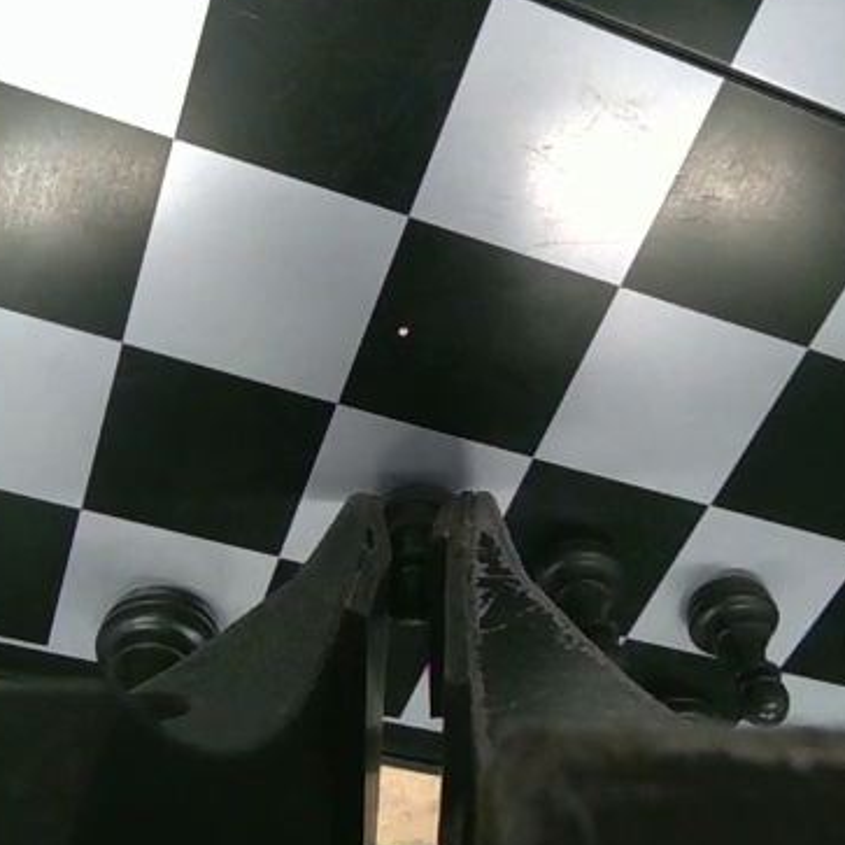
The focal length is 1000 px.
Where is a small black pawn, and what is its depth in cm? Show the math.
Location: (734, 611)
Opposite edges: (707, 582), (788, 705)
Span in the image = √((788 - 707)² + (705 - 582)²) = 147 px
Real span ≈ 2.3 cm
Distance = focal length · real span / span in the image = 1000 · 2.3 / 147 = 15.6 cm
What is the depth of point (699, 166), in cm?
13.4
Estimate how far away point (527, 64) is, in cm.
12.5
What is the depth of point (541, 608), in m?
0.10
